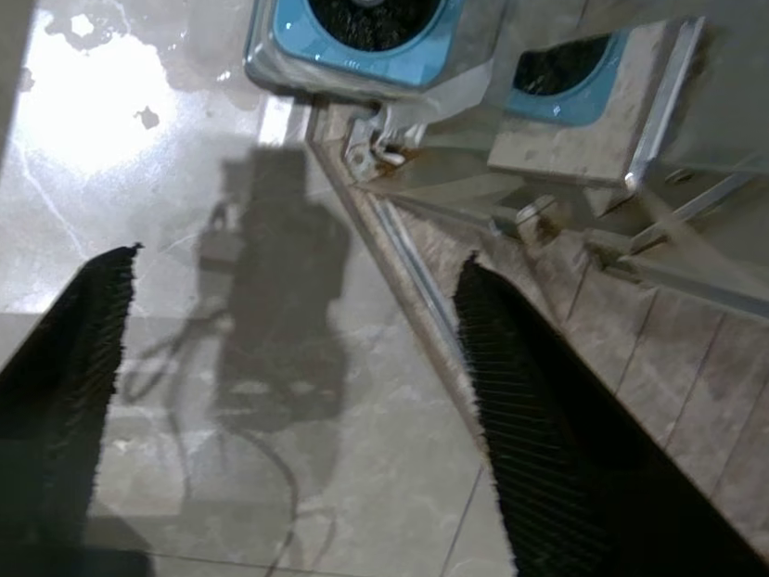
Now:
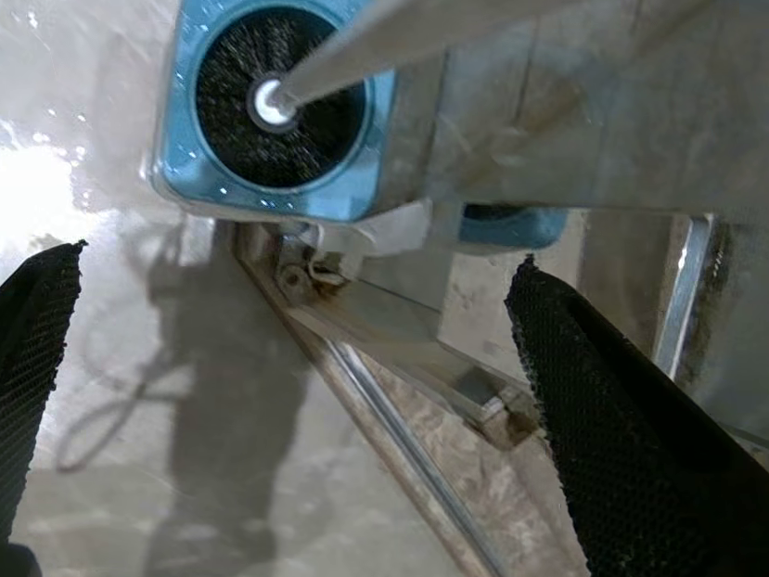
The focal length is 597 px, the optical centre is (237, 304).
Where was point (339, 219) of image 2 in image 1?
[413, 85]
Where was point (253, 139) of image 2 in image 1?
[345, 13]
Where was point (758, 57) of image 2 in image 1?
out of view
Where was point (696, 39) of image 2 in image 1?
out of view
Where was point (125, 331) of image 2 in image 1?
[205, 201]
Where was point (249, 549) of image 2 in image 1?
[296, 408]
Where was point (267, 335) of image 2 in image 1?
[328, 217]
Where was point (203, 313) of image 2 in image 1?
[274, 191]
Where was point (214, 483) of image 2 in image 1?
[270, 346]
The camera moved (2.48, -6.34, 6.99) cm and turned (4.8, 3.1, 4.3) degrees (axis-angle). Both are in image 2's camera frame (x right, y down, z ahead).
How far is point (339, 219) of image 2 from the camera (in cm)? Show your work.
In image 1: (413, 85)
Lens distortion: small
With the camera's turn undone = (413, 85) rotated by (-4.8, -3.1, -4.3) degrees = (360, 132)
Shift in y = 132 - 219 = -87 px
Pixels from centre = 132 - 304 = -172 px
Depth = (focal length * move down - pixels from centre * move ahead) / shift = (597 * (-6.34) - (-172) * 6.99) / (-87) = (-3784.98 - (-1202.28)) / (-87) = -2582.7 / (-87) = 29.7 cm
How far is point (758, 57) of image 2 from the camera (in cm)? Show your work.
In image 1: out of view, so can't triangulate
Depth by eye: about 49.5 cm
